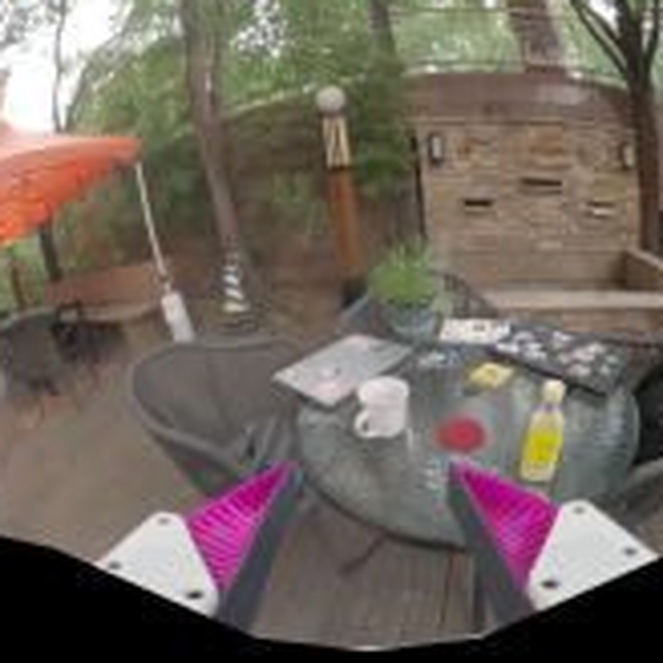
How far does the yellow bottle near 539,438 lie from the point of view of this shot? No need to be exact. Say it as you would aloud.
forty-four centimetres
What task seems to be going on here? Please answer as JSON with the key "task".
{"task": "a gripper approaching items on an outdoor table, possibly to move the mug or the red disc"}
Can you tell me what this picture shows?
A two-fingered gripper with magenta pads faces a glass patio table holding a white mug, a bottle of yellow liquid, a potted plant and sticker-covered laptops, on a wooden deck with trees and walls behind.
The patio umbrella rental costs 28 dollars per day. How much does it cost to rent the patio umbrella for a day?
28 dollars
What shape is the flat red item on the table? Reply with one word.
Round
